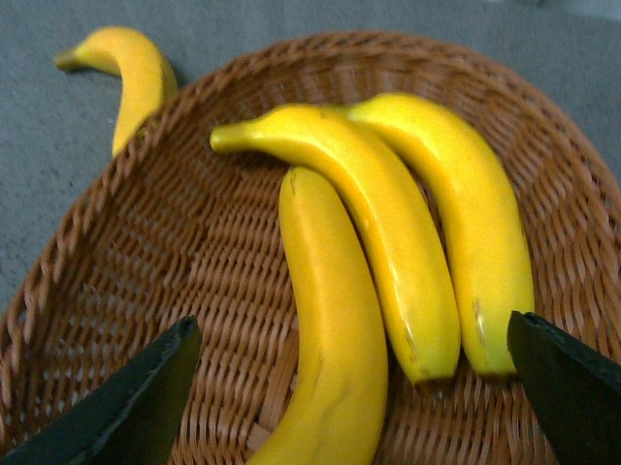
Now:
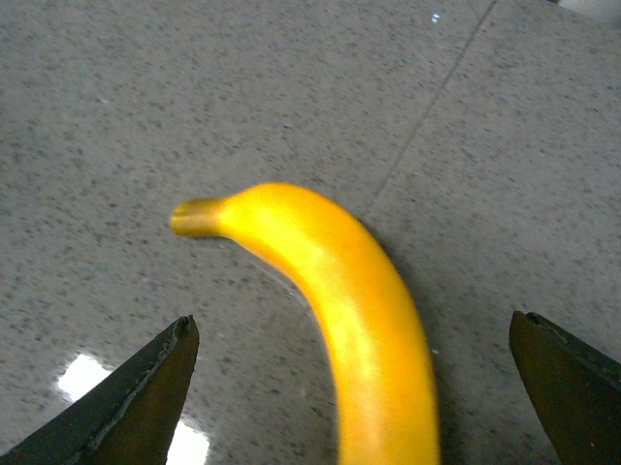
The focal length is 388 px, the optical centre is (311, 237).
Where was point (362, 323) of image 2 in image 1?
[132, 56]
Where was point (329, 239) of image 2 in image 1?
[121, 37]
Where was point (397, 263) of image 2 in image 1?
[174, 69]
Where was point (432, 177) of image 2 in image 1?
[195, 37]
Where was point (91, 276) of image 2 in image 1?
[12, 95]
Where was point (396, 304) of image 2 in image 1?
[148, 50]
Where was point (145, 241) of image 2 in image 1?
[42, 79]
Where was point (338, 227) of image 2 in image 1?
[126, 34]
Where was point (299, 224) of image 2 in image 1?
[109, 36]
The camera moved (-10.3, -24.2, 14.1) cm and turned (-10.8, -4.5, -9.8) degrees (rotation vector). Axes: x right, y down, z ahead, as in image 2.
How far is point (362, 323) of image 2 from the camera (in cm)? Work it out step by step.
Match in image 1: (132, 56)
Lens distortion: small
Corrected for the turn = (132, 56) rotated by (10.8, 4.5, 9.8) degrees = (191, -64)
Disparity in y = -64 − 323 = -387 px
Pixels from centre = -64 − 237 = -301 px
Depth = (focal length × move down − pixels from centre × move ahead) ÷ disparity = (388 × (-24.2) − (-301) × 14.1) ÷ (-387) = (-9389.6 − (-4244.1)) ÷ (-387) = -5145.5 ÷ (-387) = 13.3 cm
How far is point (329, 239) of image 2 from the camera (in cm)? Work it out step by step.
Match in image 1: (121, 37)
Lens distortion: small
Corrected for the turn = (121, 37) rotated by (10.8, 4.5, 9.8) degrees = (181, -89)
Disparity in y = -89 − 239 = -328 px
Pixels from centre = -89 − 237 = -326 px
Depth = (focal length × move down − pixels from centre × move ahead) ÷ disparity = (388 × (-24.2) − (-326) × 14.1) ÷ (-328) = (-9389.6 − (-4596.6)) ÷ (-328) = -4793 ÷ (-328) = 14.6 cm
